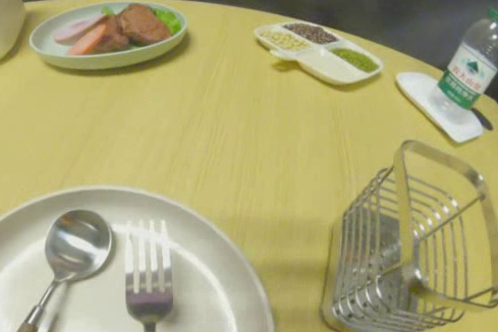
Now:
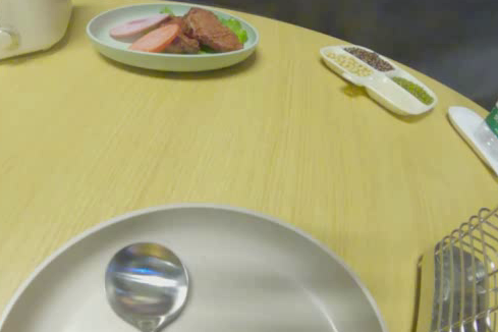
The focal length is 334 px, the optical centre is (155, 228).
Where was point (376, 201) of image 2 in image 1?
[289, 171]
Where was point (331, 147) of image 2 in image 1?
[247, 123]
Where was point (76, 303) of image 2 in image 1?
[3, 273]
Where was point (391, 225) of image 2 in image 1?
[305, 194]
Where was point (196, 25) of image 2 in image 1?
[127, 23]
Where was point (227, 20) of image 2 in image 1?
[161, 13]
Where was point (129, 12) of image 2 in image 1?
[72, 16]
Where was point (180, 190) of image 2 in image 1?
[95, 176]
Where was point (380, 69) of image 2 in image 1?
[320, 42]
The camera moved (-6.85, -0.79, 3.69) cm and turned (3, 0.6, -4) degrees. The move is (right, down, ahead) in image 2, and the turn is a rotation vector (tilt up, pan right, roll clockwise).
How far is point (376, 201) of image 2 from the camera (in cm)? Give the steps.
Same point in image 1: (289, 171)
Lens distortion: too large to triangulate
Depth ≈ 23.5 cm
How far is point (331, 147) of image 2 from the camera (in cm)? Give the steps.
Same point in image 1: (247, 123)
Lens distortion: too large to triangulate
Depth ≈ 26.6 cm
